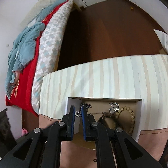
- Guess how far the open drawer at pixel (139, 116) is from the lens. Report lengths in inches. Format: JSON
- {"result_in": 4.9}
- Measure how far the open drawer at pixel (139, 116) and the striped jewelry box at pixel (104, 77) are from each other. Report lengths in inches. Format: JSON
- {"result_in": 6.0}
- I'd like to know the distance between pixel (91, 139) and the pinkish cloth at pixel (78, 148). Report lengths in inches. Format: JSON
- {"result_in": 9.4}
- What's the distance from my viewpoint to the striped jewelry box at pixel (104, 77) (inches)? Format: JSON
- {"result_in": 9.5}
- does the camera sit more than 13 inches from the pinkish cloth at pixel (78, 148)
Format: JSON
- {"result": false}
